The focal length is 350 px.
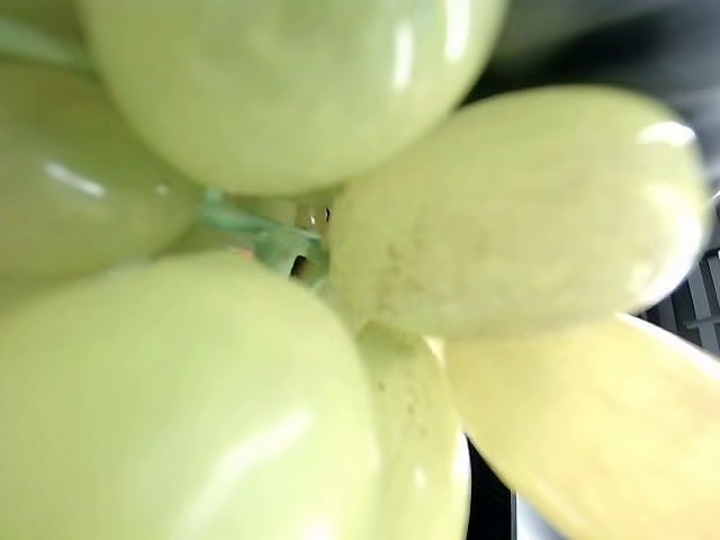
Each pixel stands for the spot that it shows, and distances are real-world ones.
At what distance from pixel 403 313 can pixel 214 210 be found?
0.126ft

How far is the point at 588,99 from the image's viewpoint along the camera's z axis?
5.3 centimetres

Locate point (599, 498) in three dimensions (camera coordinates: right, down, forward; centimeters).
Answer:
(4.5, 4.0, 6.8)

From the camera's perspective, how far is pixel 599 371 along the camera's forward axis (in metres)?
0.07

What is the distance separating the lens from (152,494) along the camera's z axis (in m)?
0.05

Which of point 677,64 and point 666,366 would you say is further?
point 666,366

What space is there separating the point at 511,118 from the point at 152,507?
7.4 centimetres

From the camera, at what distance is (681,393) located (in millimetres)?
65

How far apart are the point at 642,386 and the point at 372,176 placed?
65mm

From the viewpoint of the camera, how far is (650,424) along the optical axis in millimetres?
66

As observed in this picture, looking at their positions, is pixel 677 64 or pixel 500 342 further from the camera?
pixel 500 342

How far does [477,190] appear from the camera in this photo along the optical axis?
5.5 centimetres

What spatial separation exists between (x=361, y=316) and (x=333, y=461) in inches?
1.02

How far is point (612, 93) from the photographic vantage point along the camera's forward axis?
5.2cm

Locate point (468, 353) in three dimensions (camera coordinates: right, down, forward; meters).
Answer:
(0.022, 0.014, 0.078)

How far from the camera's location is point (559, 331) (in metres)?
0.07

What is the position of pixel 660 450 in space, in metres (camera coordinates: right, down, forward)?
(0.054, 0.030, 0.065)

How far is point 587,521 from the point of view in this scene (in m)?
0.07

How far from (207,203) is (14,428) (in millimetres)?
42

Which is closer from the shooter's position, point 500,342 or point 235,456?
point 235,456
